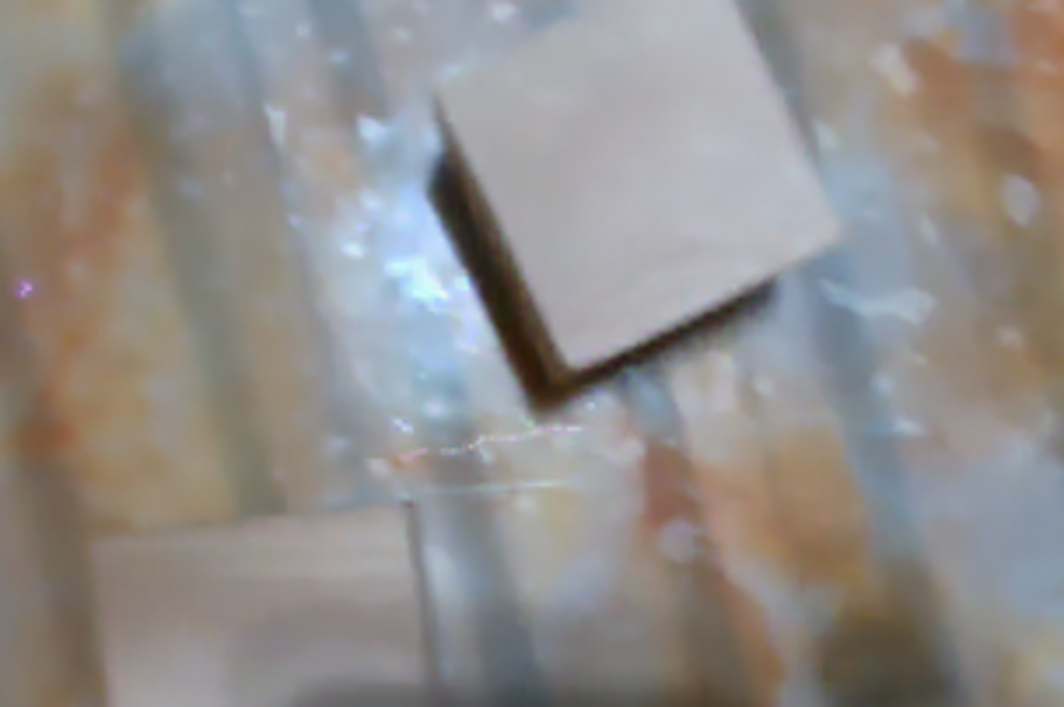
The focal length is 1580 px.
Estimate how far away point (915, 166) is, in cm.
35.2
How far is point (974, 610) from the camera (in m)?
0.352
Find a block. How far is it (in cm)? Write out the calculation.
Position in the image: (635, 173)
Endpoints: (550, 30), (694, 318)
Apparent size = √((694 - 550)² + (318 - 30)²) = 322 px
Real size ≈ 5.9 cm
Depth = focal length × real size / apparent size = 1580 × 5.9 / 322 = 29.0 cm
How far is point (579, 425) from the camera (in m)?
0.352
